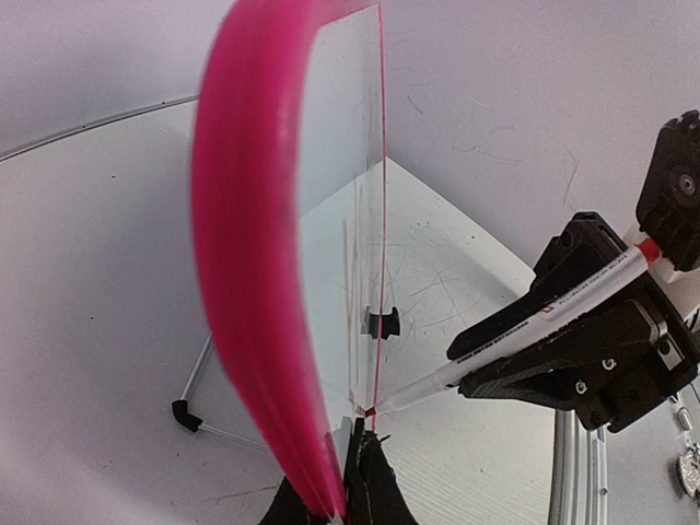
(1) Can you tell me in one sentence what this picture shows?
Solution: A black robot gripper on the right holds a white marker with a red end, with its tip by the edge of a clear, pink-edged item in front of me, over a pale surface.
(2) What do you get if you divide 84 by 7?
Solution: 84 divided by 7 is 12.
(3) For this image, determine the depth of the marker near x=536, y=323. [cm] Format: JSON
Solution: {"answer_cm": 12.1}
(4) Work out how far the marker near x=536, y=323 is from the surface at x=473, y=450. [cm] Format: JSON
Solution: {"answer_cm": 26.8}
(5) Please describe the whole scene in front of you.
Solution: A large, curved bright pink shape and a clear panel with a thin pink edge rise from my dark gripper fingers at the bottom of the view. On the right, another black gripper holds a white marker with a red end. Behind them are a pale, scuffed surface, a grey wall and a thin rod with a black joint.
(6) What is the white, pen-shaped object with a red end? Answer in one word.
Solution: Marker
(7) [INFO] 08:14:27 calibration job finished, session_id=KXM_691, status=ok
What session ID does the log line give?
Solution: The session ID is KXM_691.
